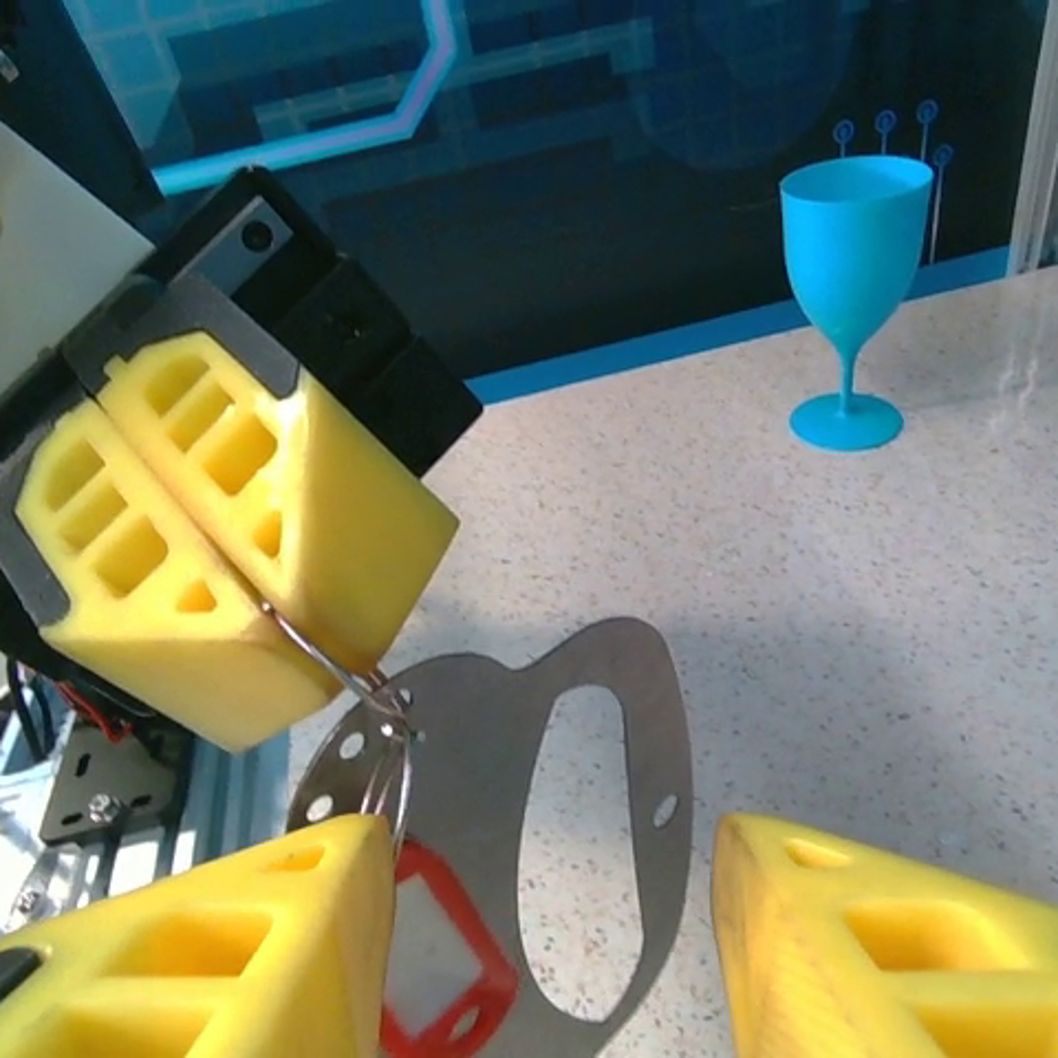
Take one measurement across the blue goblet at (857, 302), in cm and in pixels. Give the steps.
True size ~ 18.3 cm
Edges: (857, 157), (857, 450)
Apparent size = 450 - 157 = 293 px
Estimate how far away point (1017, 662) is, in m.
0.416
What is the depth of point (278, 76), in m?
0.609
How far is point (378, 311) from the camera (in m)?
0.176
